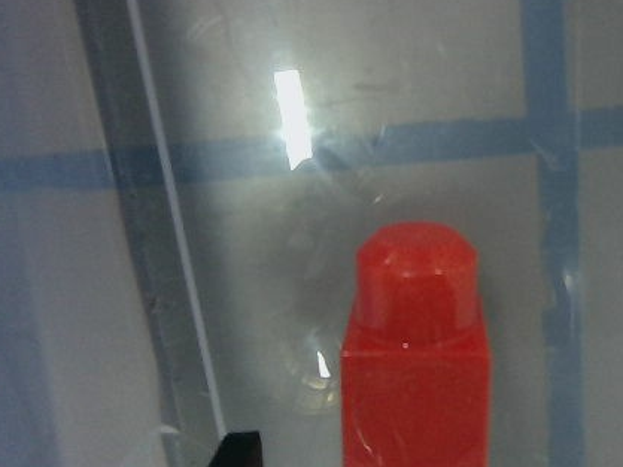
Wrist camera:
Please report the left/right offset of the red block at 415,382 from the gripper. In millimeters, please. Leave out the unit. Use signs: + is right.
Answer:
-12
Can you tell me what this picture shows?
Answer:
A close view of a red block with a narrower rounded top, against a shiny pale surface with blue lines crossing it.
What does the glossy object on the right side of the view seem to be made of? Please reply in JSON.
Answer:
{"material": "plastic"}
Tool frame: the red block at 415,382's up/down offset from the tool axis, in millimeters? Leave out the unit. Count down as positive.
Answer:
-22
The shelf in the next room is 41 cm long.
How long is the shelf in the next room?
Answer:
41 cm
At what distance from the camera does the red block at 415,382 appear, in millimeters? Leave out the unit.
Answer:
140
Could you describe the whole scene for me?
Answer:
A red block with a rounded knob at one end stands out against a glossy, greyish surface marked with wide blue lines. Bright reflections shine on the surface, and a thin pale line runs down the left side. A small dark shape pokes in at the bottom edge.
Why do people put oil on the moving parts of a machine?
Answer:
Oil reduces friction, so the parts move smoothly and wear out more slowly.
